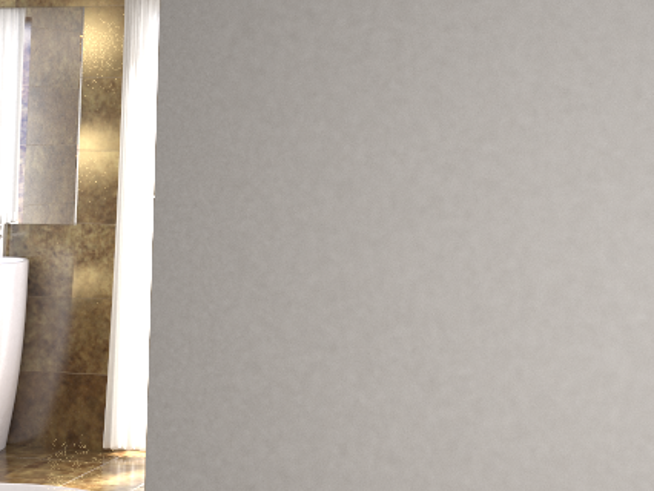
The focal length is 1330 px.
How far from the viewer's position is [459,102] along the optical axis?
2.23 m

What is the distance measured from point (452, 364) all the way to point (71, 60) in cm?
486

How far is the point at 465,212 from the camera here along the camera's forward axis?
2.24 m

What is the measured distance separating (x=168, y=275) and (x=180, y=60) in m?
0.38

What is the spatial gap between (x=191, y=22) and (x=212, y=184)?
29cm

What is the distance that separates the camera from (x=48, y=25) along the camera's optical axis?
6.78 meters

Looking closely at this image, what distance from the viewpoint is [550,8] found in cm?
216

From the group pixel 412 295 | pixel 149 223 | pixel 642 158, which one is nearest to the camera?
pixel 642 158

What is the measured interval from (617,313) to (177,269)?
772 millimetres

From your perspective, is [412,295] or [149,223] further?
[149,223]

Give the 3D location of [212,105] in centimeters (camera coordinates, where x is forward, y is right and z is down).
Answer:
(237, -20, -25)

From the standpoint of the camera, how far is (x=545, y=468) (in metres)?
2.23

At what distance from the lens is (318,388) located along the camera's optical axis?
2.35 meters

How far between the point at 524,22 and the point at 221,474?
3.04 ft

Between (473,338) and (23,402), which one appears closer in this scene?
(473,338)

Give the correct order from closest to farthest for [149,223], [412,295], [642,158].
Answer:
1. [642,158]
2. [412,295]
3. [149,223]

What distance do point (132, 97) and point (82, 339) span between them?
1194mm

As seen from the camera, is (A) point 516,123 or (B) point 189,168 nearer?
(A) point 516,123

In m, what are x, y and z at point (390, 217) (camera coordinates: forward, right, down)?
(2.28, 0.11, -0.05)

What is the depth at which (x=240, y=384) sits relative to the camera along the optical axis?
2.40 metres

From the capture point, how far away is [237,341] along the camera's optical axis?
2392 mm

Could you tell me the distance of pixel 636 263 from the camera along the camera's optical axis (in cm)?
215

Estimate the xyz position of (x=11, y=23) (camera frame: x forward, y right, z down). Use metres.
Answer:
(6.85, -1.60, -1.13)
